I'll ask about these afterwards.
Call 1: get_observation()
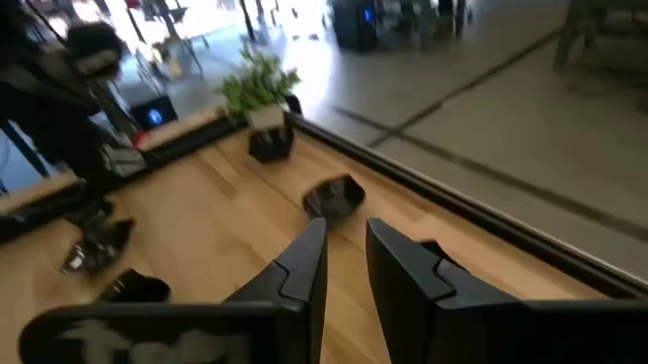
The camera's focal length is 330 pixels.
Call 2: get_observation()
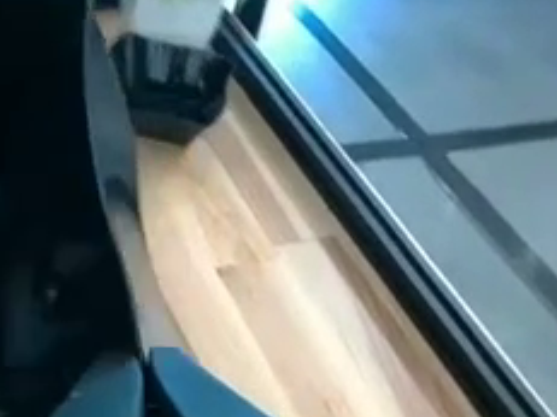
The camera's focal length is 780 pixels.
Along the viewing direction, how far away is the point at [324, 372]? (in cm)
Its depth is about 43.1 cm.

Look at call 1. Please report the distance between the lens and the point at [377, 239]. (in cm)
Depth: 9.2 cm.

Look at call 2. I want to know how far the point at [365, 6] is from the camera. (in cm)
About 274.6 cm from the camera.

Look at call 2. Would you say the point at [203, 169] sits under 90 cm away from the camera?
Yes

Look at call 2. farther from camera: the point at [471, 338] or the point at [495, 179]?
My answer is the point at [495, 179].

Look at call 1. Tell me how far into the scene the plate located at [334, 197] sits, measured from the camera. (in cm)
Depth: 47.2 cm.

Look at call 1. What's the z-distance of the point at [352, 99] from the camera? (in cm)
275.8 cm.

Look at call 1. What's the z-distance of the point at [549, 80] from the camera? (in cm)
Maybe 246.8 cm.

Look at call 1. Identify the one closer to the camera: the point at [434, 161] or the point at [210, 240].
Closer: the point at [210, 240]

